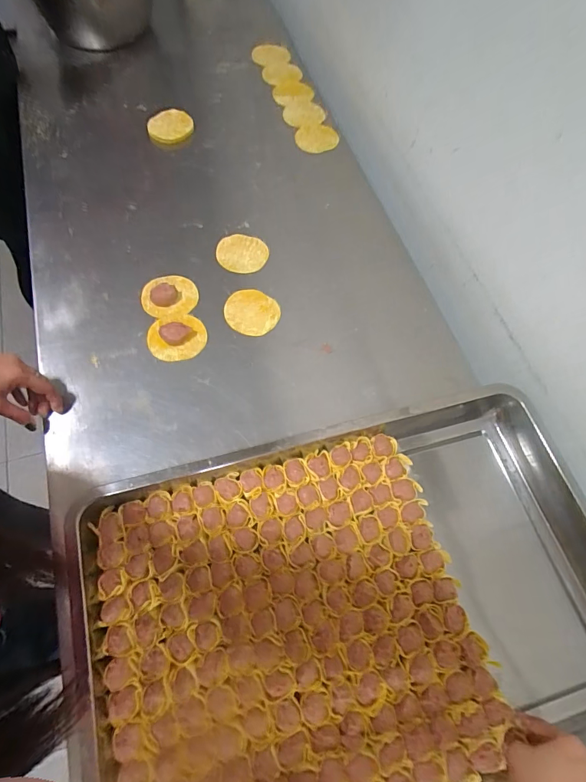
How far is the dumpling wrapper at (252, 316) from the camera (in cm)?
62.9
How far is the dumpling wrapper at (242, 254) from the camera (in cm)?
68.0
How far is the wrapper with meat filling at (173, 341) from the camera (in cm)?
60.1
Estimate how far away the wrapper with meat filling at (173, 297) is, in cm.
62.7
